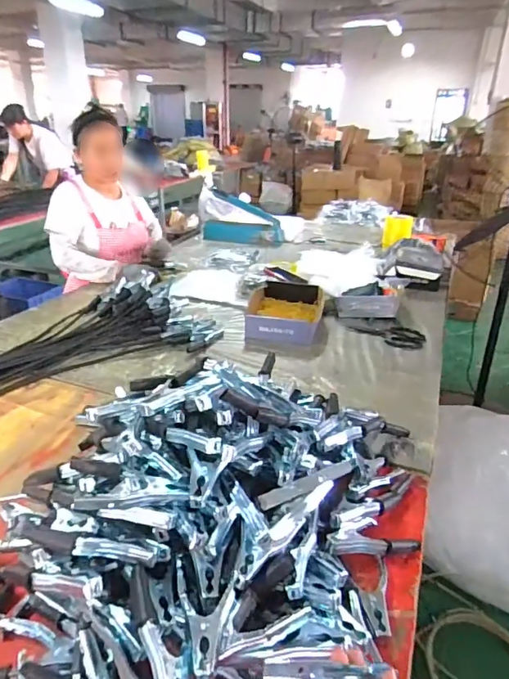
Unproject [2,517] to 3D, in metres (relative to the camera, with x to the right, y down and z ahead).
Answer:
(-0.389, 0.275, 0.717)

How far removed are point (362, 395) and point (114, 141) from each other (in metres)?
1.43

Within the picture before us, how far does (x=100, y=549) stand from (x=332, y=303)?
3.674 feet

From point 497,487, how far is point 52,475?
1.28m

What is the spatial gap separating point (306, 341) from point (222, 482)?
2.330ft

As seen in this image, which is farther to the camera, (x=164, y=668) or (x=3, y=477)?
(x=3, y=477)

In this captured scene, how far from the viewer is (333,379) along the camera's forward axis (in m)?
1.15

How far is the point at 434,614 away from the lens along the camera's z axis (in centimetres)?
139.8

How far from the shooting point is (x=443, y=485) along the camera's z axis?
1.58m

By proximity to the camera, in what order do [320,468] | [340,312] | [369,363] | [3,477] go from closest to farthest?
[320,468] → [3,477] → [369,363] → [340,312]

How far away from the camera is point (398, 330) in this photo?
1.39m

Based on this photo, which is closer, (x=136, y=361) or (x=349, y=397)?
(x=349, y=397)

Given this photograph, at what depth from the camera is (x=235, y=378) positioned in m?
0.70

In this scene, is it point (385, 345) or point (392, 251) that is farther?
point (392, 251)

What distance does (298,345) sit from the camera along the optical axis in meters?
1.28

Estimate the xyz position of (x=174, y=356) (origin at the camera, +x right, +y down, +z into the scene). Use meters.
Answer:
(-0.211, 0.044, 1.224)

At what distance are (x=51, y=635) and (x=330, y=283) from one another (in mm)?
1180

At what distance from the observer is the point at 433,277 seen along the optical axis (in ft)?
5.53

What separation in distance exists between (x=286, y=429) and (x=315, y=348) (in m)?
0.62

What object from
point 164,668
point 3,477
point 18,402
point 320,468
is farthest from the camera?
point 18,402

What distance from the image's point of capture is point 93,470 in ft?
1.90

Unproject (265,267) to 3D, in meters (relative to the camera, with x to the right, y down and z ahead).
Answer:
(0.041, -0.266, 1.701)

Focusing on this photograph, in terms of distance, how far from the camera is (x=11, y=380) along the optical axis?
1.12m
